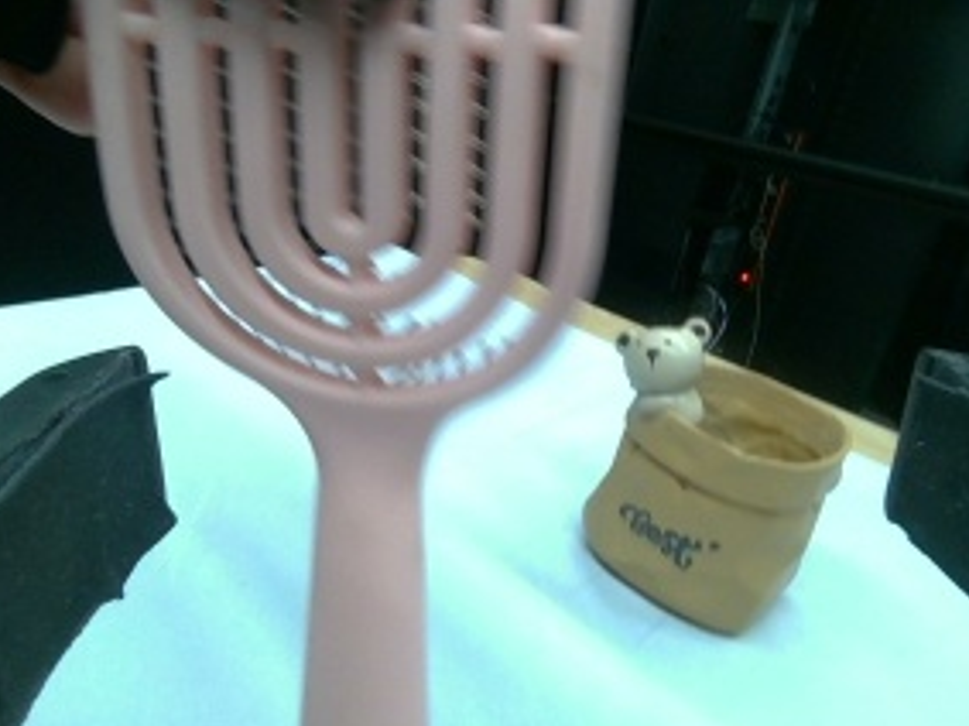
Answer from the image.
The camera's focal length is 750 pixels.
Input: Suppose the planner mirrors the frame horizontally. Which side, right or left, holds the tan pot @ 700,511? Answer in JSON.
Output: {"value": "left"}
Input: If the tan pot @ 700,511 is the target, which direction of camera turn would correct the aim, left or right? Answer in JSON.
Output: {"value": "right"}
